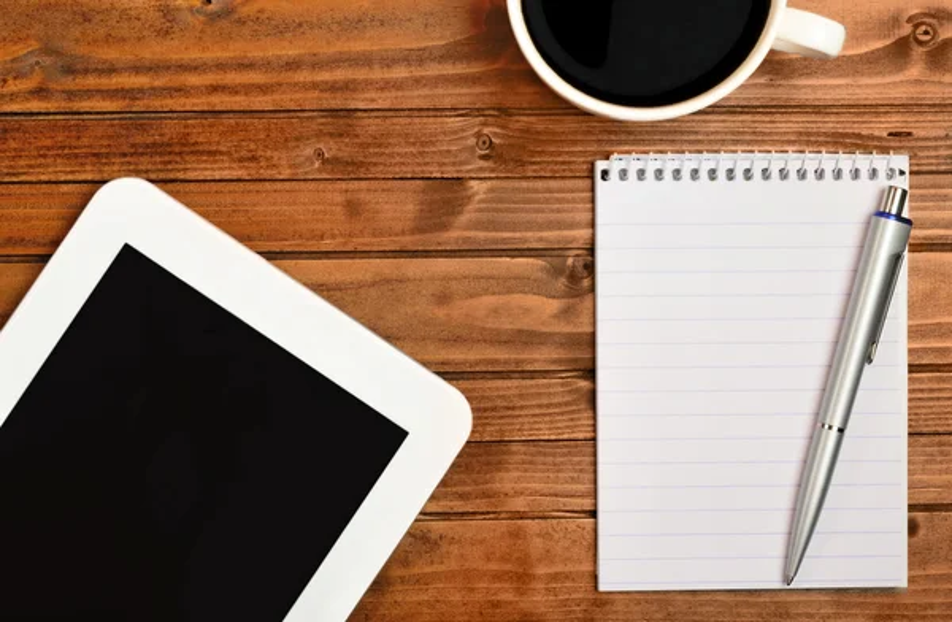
In the real scene, the metal spiral binding at (748, 167) and the silver ballpoint pen at (851, 364) are separated by 7.7 centimeters, point to point.
The distance between the camera and the metal spiral binding comes out to 47.7 centimeters.
The z-distance from the camera to the silver ballpoint pen is 47.3 centimeters.
The distance between the lens and the pen clip is 47.5 centimeters.
The distance between the camera and pixel (189, 5) comes out to 47.7 centimeters.
In camera coordinates, the mug handle has a depth of 43.5 centimeters.
The estimated depth of the spiral notepad from the camera is 47.8 centimeters.
